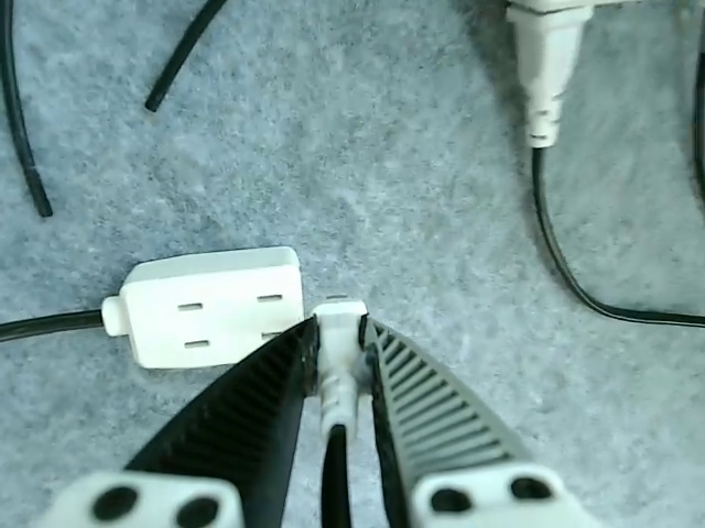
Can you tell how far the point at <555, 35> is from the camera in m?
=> 0.123 m
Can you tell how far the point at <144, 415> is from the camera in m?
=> 0.169 m
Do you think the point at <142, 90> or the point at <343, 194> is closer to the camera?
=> the point at <142, 90>
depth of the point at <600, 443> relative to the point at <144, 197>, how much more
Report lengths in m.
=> 0.075 m
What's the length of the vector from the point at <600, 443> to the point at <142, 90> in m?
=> 0.222 m
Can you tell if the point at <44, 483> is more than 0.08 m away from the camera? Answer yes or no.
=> yes
